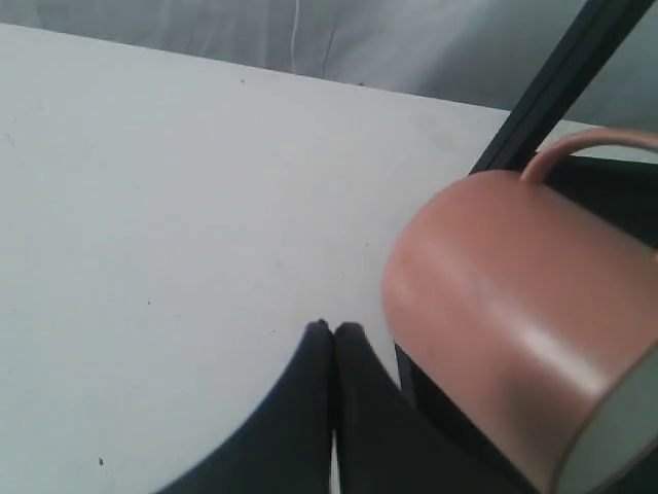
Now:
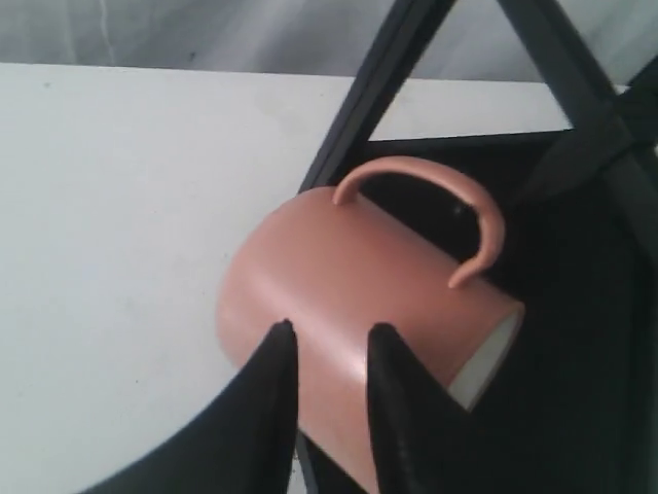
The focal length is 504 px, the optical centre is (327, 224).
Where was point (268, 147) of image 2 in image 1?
[418, 156]
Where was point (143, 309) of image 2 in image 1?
[285, 268]
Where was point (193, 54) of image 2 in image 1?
[362, 75]
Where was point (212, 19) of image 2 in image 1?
[385, 43]
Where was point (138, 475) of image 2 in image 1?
on the gripper
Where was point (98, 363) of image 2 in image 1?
[240, 303]
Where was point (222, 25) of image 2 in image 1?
[393, 50]
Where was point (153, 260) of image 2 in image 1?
[300, 230]
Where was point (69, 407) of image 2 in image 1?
[210, 331]
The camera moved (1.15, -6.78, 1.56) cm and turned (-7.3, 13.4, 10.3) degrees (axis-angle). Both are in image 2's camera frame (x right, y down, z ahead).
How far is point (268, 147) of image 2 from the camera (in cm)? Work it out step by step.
Same point in image 1: (418, 156)
Lens distortion: small
Without the rotation = (418, 156) rotated by (7.3, -13.4, -10.3) degrees = (281, 85)
Parallax in y = 85 - 147 = -62 px
Pixels from centre = 85 - 224 = -139 px
Depth = (focal length × move down - pixels from centre × move ahead) / parallax = (504 × (-6.78) - (-139) × 1.56) / (-62) = (-3417.12 - (-216.84)) / (-62) = -3200.28 / (-62) = 51.6 cm
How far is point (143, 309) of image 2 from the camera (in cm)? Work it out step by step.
Same point in image 1: (285, 268)
Lens distortion: small
Without the rotation = (285, 268) rotated by (7.3, -13.4, -10.3) degrees = (166, 222)
Parallax in y = 222 - 309 = -87 px
Pixels from centre = 222 - 224 = -2 px
Depth = (focal length × move down - pixels from centre × move ahead) / parallax = (504 × (-6.78) - (-2) × 1.56) / (-87) = (-3417.12 - (-3.12)) / (-87) = -3414 / (-87) = 39.2 cm
